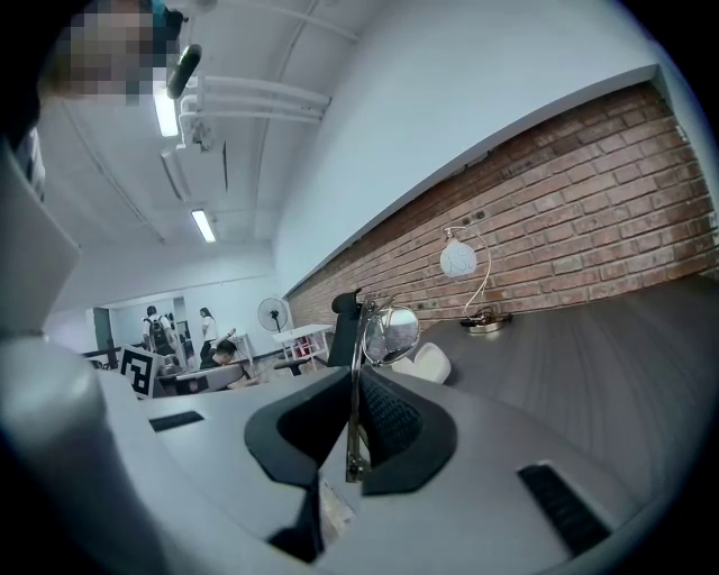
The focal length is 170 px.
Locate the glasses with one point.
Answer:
(381,336)

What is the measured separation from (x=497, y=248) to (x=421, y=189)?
1.489 feet

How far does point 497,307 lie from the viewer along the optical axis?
63.1 centimetres

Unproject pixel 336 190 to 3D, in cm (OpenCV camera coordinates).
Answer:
(-18.9, -77.3, 129.0)

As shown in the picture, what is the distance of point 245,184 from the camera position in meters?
2.284

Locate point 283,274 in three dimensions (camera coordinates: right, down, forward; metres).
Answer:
(-1.657, -0.199, 3.516)

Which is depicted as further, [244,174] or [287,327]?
[287,327]

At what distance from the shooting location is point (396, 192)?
0.825 m

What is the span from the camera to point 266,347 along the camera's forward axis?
386.0 centimetres

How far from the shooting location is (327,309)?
2182 millimetres

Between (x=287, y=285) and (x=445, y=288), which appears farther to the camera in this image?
(x=287, y=285)

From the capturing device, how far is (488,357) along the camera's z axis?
0.370 metres

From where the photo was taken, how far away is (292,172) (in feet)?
7.173

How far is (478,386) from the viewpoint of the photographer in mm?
281

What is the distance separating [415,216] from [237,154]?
2583 mm

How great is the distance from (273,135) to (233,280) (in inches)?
140.49

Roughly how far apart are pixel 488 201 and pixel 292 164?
2.643 m

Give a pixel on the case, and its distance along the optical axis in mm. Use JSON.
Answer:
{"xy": [427, 363], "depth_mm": 399}
